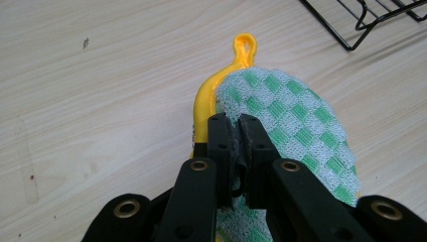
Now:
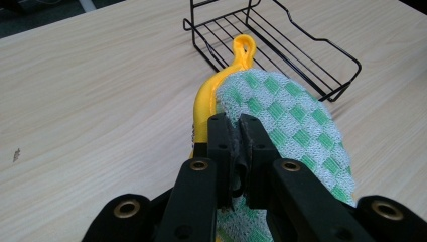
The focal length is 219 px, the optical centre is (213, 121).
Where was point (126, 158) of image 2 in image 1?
[190, 55]
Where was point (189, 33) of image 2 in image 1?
out of view
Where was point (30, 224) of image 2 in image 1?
[101, 100]
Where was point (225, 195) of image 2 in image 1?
on the gripper
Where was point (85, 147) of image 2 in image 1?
[149, 42]
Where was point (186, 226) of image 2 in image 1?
on the gripper
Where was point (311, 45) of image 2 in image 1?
out of view
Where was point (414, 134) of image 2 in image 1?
out of view
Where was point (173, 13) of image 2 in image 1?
out of view
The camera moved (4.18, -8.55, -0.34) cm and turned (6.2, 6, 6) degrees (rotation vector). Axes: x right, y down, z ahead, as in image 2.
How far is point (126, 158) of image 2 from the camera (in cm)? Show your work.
Match in image 1: (190, 55)
Lens distortion: small
Without the rotation = (190, 55) rotated by (-6.2, -6, -6) degrees = (162, 83)
Disparity in y = 83 − 158 = -75 px
Pixels from centre = 83 − 121 = -38 px
Depth = (focal length × move down − pixels from centre × move ahead) ÷ disparity = (219 × (-8.55) − (-38) × (-0.34)) ÷ (-75) = (-1872.45 − 12.92) ÷ (-75) = -1885.37 ÷ (-75) = 25.1 cm
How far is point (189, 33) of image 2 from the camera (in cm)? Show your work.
Match in image 1: out of view, so can't triangulate
Depth by eye ≈ 36.3 cm
